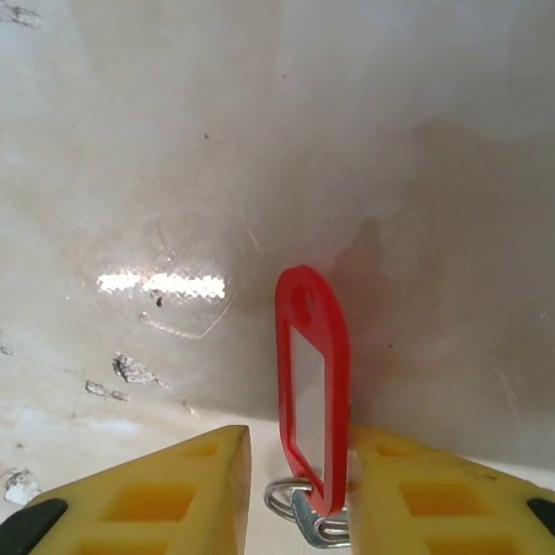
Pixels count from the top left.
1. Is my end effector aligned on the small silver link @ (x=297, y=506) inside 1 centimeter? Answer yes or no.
no
